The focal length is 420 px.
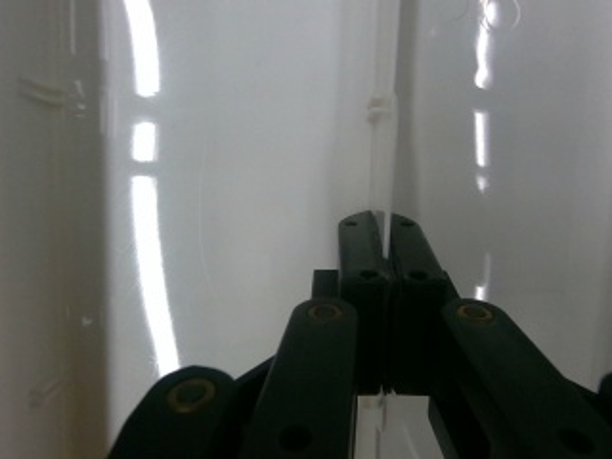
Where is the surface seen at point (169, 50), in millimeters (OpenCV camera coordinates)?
(-53, -69, 164)

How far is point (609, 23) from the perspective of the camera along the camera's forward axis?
15.9 cm

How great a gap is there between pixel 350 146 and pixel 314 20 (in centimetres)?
5.1

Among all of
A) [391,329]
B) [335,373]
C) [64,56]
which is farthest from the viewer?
[64,56]

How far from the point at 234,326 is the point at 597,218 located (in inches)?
6.28

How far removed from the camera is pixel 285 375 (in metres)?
0.06

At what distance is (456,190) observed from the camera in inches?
6.55

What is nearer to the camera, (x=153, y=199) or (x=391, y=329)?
(x=391, y=329)

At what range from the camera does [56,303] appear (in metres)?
0.16

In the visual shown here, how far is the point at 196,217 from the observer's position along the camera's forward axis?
0.559 feet

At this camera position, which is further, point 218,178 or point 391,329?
point 218,178

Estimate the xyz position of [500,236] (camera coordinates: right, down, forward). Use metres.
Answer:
(0.081, 0.003, 0.168)

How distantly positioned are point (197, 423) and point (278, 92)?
13.4 centimetres

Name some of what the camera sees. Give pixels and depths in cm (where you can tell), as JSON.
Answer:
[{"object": "glossy white box", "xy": [245, 192], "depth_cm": 16.9}, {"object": "thin clear sheet", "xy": [387, 163]}]

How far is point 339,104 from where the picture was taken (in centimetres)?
16.4

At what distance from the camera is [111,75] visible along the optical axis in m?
0.17

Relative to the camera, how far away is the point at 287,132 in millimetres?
166

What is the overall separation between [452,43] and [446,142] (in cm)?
3.9
